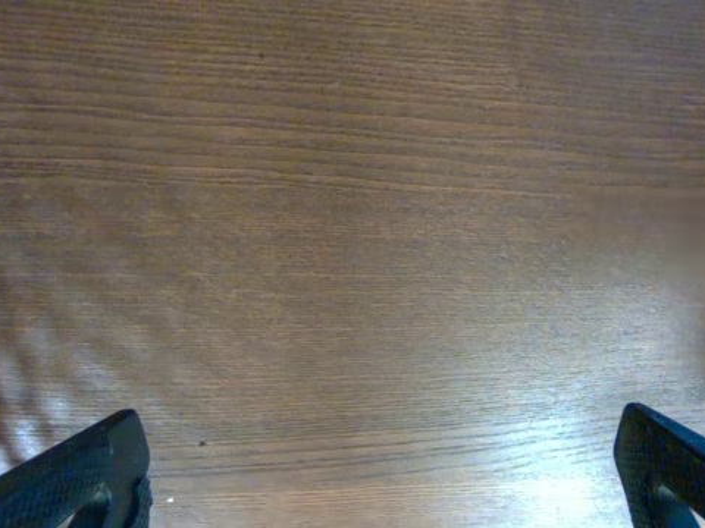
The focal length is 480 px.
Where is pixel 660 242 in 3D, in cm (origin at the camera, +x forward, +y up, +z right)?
(25.1, 1.2, 17.0)

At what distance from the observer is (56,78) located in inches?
8.50

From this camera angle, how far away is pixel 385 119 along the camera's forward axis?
0.227 m

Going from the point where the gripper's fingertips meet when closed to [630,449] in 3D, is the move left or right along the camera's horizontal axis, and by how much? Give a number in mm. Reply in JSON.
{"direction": "right", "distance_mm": 47}

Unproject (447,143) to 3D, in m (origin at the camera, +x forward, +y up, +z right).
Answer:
(0.231, 0.059, 0.047)

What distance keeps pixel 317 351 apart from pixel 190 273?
0.251 feet

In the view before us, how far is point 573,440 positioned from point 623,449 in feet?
0.731

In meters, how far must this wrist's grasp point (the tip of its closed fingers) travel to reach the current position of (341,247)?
0.154

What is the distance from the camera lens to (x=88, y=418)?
0.261 meters

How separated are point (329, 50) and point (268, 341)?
14.6 centimetres

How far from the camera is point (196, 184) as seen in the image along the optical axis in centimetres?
23.1

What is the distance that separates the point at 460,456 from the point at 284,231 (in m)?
0.170

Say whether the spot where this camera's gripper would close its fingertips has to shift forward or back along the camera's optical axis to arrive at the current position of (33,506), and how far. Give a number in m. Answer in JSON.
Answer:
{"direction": "back", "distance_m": 0.027}

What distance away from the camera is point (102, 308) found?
245mm

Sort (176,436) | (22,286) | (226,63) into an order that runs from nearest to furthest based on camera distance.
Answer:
(226,63) < (22,286) < (176,436)

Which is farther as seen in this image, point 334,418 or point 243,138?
point 334,418

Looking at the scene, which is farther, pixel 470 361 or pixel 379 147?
pixel 470 361

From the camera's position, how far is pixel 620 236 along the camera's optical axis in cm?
24.9

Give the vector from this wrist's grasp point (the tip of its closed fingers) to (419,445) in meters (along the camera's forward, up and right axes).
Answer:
(0.182, -0.072, 0.034)

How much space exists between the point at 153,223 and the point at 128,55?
0.247 feet

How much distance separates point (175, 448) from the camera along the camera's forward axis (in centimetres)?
26.9

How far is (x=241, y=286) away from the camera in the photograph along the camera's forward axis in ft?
0.806

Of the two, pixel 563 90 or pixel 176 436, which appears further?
pixel 176 436

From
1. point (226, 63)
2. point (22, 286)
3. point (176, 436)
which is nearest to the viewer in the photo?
point (226, 63)

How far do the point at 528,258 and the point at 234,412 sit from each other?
18.0 centimetres

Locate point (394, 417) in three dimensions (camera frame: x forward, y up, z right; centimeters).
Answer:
(27.1, -8.8, 2.4)

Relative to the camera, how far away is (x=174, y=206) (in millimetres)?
233
